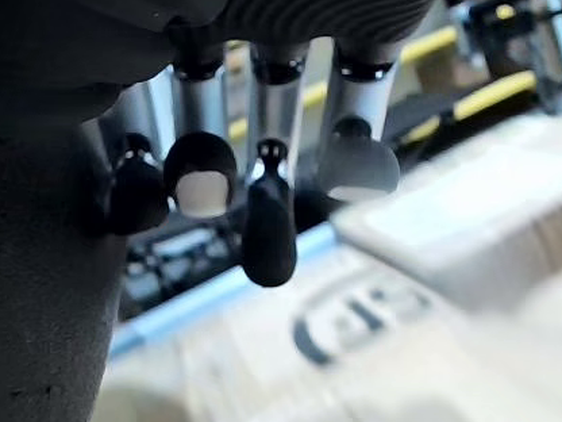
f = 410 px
camera depth of the spot at pixel (269, 115): 12.7 cm
camera depth of the spot at pixel (37, 359): 6.7 cm
camera depth of the spot at pixel (297, 85): 12.3 cm
camera depth of the spot at pixel (231, 349): 27.2 cm
camera depth of the spot at pixel (177, 411): 23.1 cm
camera depth of the spot at pixel (374, 175): 11.6 cm
